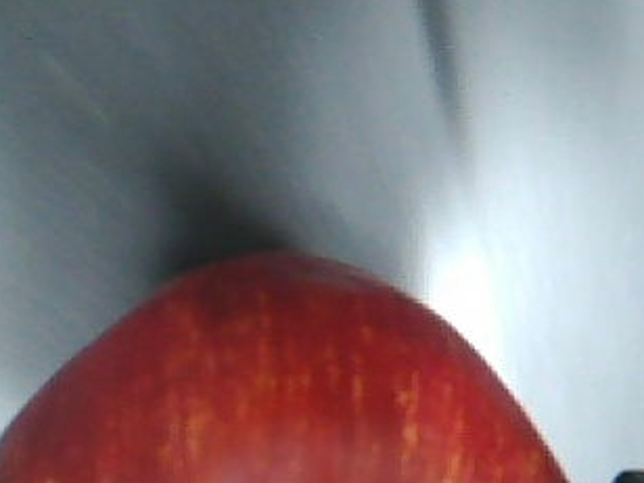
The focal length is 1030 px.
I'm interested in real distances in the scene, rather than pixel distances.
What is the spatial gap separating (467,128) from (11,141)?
2.87 inches

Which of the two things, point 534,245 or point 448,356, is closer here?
point 448,356

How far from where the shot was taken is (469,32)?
165mm

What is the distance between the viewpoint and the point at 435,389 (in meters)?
0.110

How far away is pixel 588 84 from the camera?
170 mm

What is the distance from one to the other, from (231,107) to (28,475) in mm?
76

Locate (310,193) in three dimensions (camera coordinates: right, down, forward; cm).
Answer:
(-0.2, -0.8, 17.2)

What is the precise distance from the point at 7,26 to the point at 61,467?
7.9cm

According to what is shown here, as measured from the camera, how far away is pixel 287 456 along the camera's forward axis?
10.1cm

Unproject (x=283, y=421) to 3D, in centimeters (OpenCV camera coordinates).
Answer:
(-0.4, 1.8, 10.2)

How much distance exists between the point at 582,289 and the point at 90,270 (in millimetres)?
85

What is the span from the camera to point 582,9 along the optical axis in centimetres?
16.5

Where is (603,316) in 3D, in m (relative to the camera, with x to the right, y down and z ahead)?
(0.050, 0.014, 0.186)

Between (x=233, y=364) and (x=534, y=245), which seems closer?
(x=233, y=364)

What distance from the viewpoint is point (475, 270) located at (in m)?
0.180

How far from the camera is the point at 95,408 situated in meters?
0.108

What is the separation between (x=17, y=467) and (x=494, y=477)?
50 mm

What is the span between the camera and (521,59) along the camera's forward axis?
167mm

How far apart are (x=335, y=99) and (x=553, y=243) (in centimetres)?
4.6

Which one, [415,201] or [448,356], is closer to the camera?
[448,356]

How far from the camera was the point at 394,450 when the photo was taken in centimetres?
10.4
